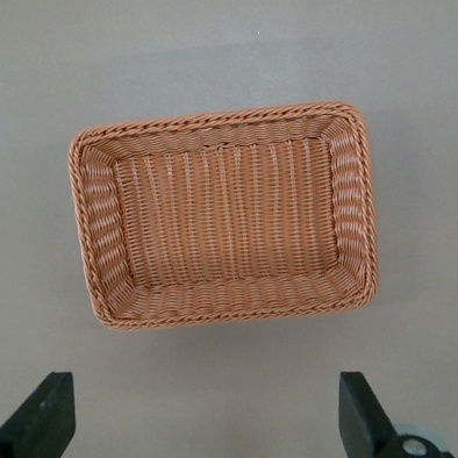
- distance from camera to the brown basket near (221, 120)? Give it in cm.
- 50.2 centimeters
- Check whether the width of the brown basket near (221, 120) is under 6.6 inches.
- No
